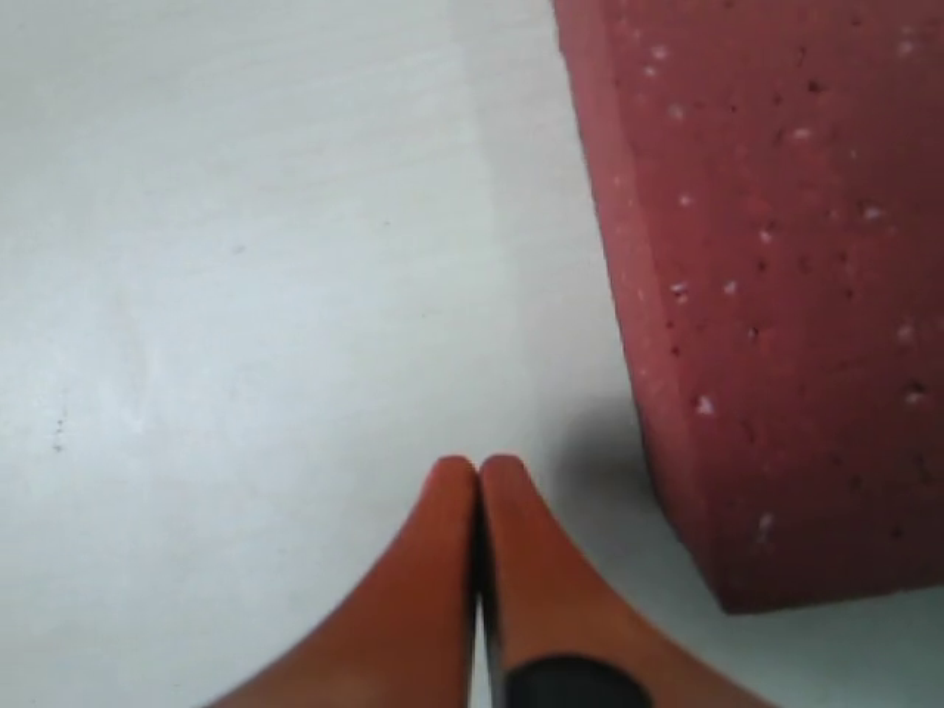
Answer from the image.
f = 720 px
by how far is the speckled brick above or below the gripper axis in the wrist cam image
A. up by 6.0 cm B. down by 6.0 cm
A.
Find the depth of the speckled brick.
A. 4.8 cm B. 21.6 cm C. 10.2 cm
C.
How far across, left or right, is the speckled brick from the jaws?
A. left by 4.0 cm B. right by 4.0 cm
B.
